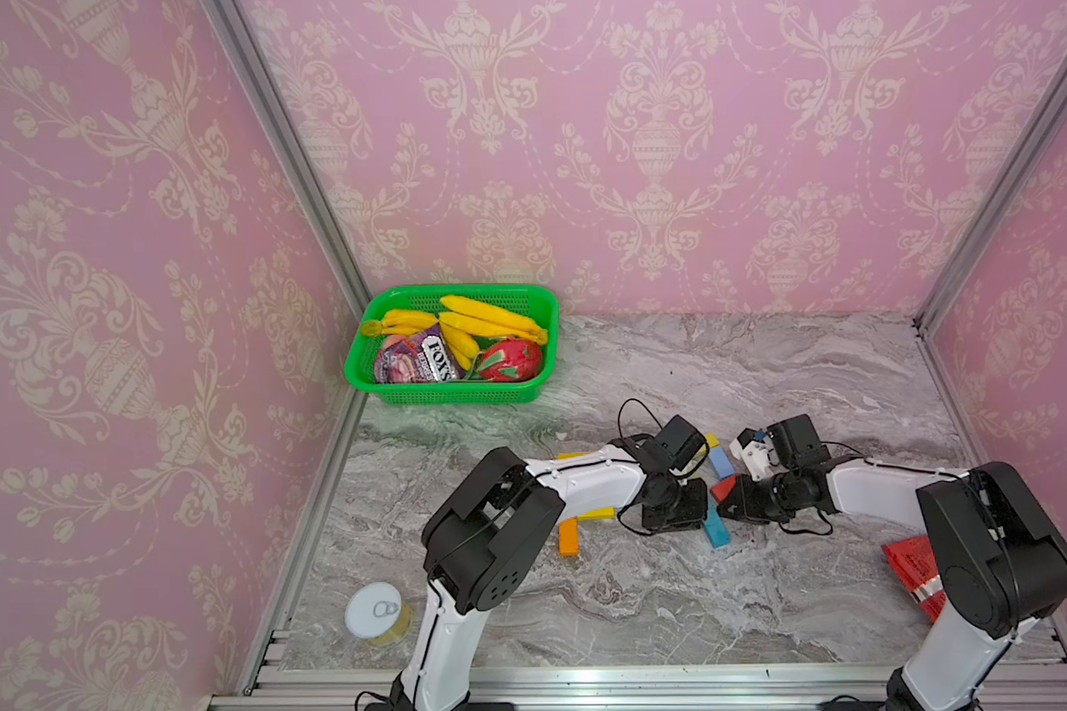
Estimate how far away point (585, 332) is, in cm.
121.9
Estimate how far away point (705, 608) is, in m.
0.86
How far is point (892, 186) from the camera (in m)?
1.01
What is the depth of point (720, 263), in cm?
114.5
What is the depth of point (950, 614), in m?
0.56
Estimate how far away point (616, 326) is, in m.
1.22
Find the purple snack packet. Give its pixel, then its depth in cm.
(424, 356), 107.1 cm
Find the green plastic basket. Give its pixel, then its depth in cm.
(413, 343), 107.2 cm
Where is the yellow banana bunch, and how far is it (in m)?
(460, 321), 1.104 m
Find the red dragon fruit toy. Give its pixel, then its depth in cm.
(500, 361), 105.3 cm
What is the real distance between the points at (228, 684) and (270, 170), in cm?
77.5
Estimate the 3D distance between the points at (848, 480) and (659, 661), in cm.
37.8
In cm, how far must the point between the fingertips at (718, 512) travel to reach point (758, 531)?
7.0
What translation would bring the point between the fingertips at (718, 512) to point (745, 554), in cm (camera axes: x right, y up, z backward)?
3.6, -5.7, 3.8
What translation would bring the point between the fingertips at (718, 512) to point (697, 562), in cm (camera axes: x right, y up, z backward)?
-4.1, -6.6, 4.9
